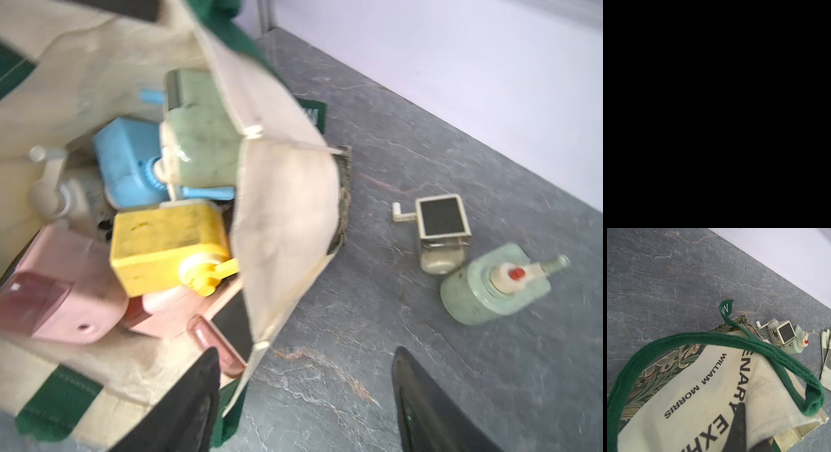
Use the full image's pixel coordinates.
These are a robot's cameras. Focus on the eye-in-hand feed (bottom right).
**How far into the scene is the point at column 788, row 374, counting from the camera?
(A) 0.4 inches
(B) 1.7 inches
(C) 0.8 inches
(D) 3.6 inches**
D

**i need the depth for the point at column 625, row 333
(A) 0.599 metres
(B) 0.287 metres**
B

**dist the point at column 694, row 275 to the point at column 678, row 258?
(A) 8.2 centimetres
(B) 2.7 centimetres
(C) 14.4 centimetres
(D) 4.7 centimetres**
D

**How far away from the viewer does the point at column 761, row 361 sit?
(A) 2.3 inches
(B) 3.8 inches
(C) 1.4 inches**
B

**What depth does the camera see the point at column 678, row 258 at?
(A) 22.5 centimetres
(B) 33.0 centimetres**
B

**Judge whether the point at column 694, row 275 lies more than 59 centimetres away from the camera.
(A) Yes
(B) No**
B

